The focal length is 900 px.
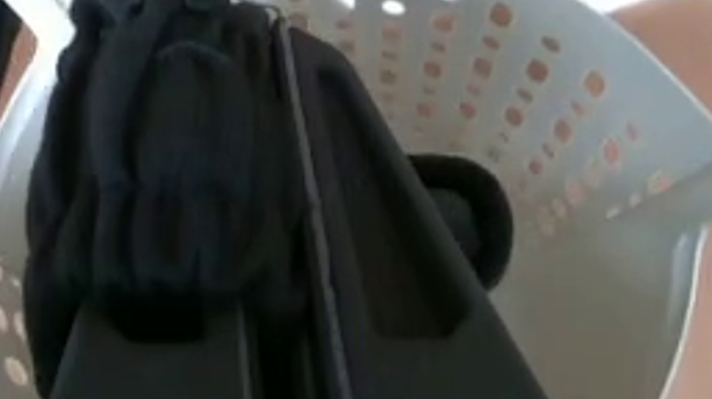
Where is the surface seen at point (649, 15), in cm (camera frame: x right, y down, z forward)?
(27.8, -17.9, 91.8)

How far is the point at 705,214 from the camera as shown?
0.507 metres

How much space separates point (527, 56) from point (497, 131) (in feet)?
0.354

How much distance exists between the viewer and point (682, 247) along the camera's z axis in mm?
526

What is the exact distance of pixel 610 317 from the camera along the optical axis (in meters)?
0.587

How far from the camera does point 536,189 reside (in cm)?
70.8

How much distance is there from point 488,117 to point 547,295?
13.3cm

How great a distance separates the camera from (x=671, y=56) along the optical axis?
90.1cm

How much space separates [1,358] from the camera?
1.666 feet

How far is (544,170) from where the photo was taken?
681 millimetres

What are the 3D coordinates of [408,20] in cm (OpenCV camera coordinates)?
(3.6, -12.4, 63.7)

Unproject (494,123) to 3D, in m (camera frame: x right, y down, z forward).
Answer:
(0.100, -0.058, 0.695)

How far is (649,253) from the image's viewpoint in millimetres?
559

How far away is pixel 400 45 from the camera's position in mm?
669
